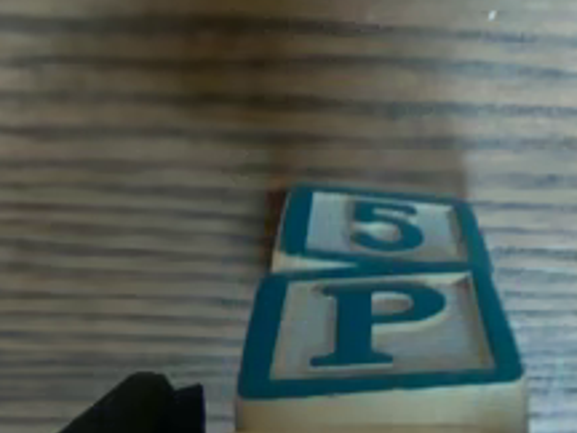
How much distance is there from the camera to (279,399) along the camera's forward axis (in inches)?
3.51

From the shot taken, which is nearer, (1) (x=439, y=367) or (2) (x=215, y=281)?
(1) (x=439, y=367)

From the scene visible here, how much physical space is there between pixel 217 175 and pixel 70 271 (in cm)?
3.0

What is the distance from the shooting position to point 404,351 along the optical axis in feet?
0.312

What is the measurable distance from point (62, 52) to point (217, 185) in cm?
3.2

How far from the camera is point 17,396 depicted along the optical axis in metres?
0.161

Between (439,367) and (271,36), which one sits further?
(271,36)

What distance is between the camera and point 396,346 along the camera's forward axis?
9.6 centimetres

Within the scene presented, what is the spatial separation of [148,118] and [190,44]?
0.014 metres

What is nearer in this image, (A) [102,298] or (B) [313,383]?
(B) [313,383]

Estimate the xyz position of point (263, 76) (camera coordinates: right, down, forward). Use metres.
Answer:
(-0.004, -0.022, 0.138)

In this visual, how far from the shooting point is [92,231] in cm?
14.9

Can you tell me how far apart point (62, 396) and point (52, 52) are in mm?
61

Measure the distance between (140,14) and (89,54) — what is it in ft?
0.034

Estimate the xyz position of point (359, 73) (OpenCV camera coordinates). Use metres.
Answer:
(0.011, -0.023, 0.136)

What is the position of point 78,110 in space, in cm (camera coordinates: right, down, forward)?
(-3.3, -1.7, 14.2)

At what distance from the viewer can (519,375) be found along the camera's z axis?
9.0 cm

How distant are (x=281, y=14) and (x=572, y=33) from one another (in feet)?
0.151

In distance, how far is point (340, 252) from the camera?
0.119 metres

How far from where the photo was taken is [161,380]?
0.096 metres

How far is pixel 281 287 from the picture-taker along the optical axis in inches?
4.31
